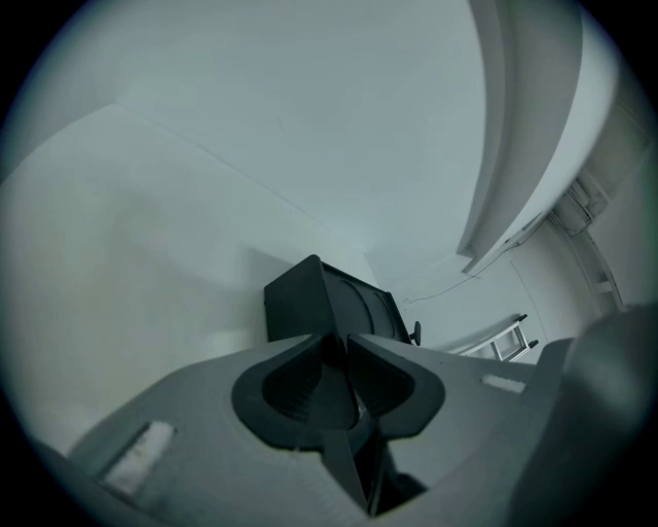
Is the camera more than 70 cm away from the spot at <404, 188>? no
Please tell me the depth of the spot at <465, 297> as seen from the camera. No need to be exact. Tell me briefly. Somewhere near 147 cm.
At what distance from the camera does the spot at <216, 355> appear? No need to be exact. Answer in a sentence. It's about 9 cm away.
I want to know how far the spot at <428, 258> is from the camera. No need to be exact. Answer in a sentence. I'd estimate 98 cm.
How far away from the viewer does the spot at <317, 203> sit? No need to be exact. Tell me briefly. Estimated at 33 cm.
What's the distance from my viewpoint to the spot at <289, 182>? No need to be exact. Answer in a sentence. Its depth is about 27 cm.
